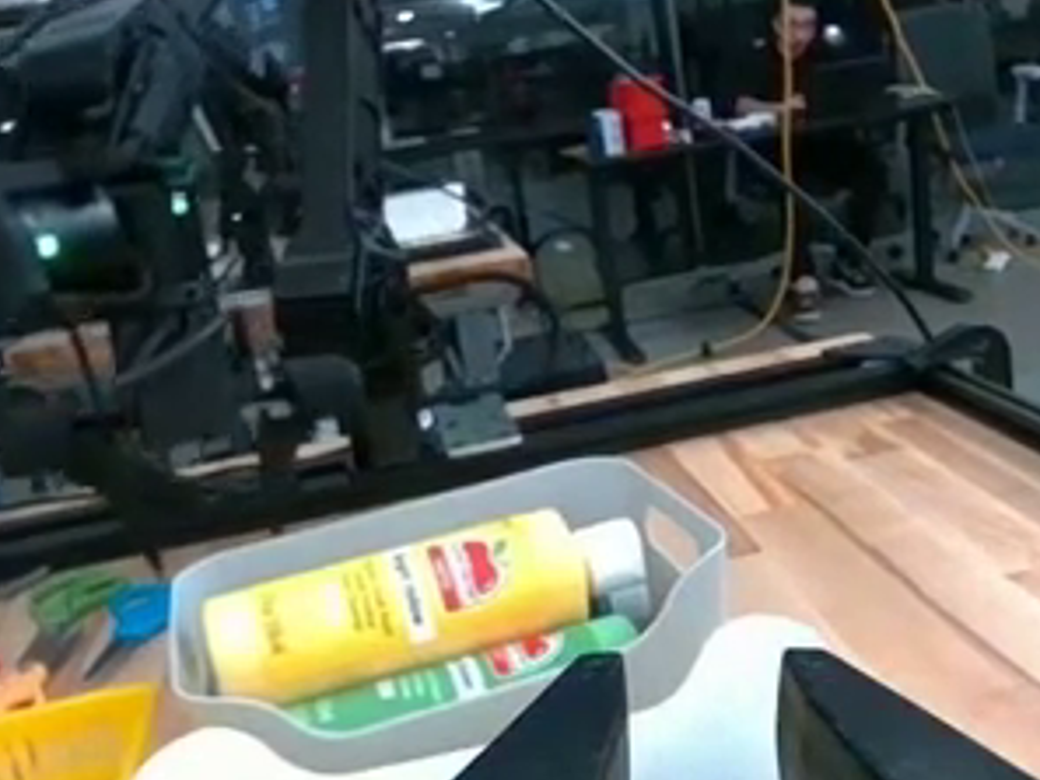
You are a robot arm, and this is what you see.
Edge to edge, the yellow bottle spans 0.044 m.
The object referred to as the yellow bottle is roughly 0.163 m long.
